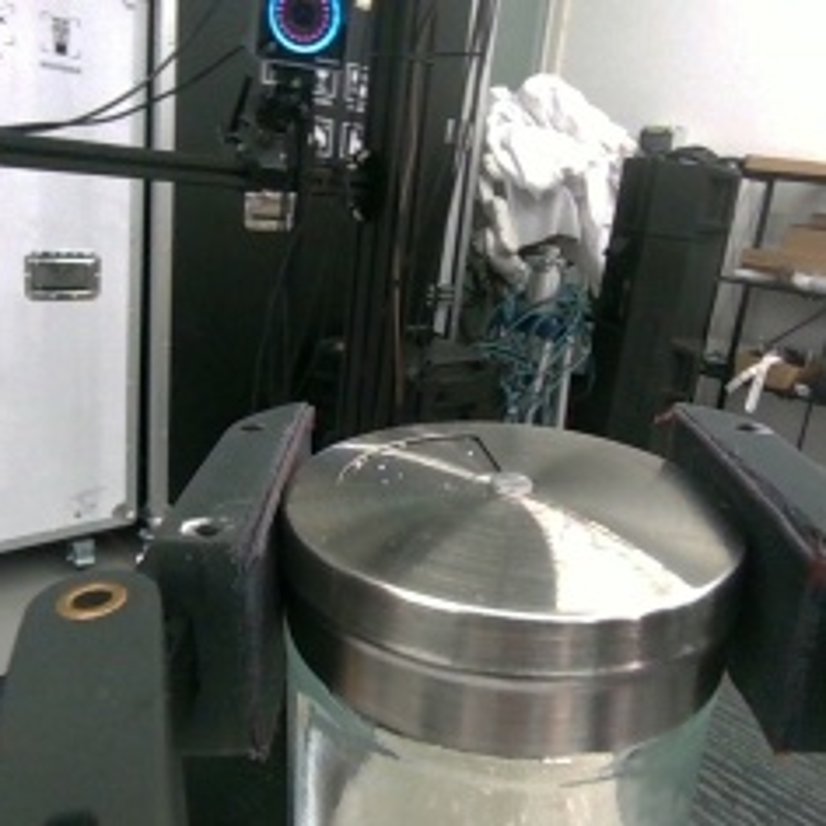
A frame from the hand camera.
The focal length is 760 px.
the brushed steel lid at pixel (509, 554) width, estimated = 4.5 cm.
